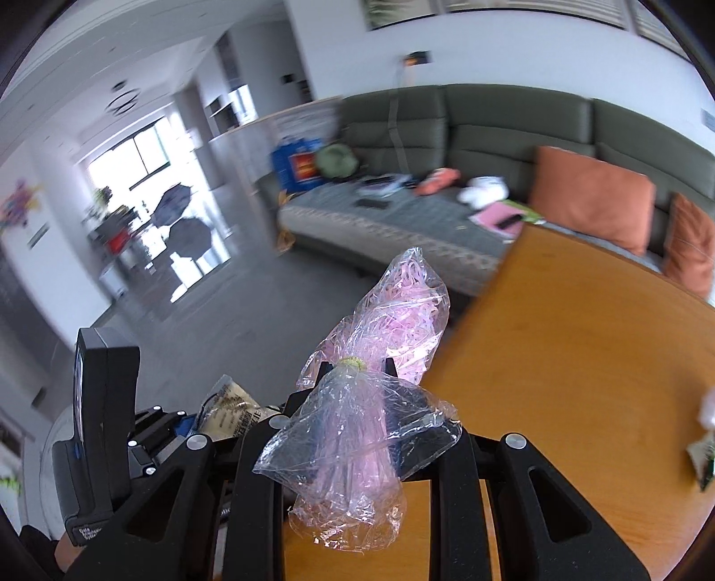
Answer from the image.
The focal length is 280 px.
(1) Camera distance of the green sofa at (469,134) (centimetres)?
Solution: About 111.3 centimetres.
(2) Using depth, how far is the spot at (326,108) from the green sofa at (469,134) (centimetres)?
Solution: About 113.4 centimetres.
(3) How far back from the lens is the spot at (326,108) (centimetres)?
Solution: About 167.0 centimetres.
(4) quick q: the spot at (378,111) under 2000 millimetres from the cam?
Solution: Yes.
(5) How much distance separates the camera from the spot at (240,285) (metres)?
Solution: About 1.816 metres.
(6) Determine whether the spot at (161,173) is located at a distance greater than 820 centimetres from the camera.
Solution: No.
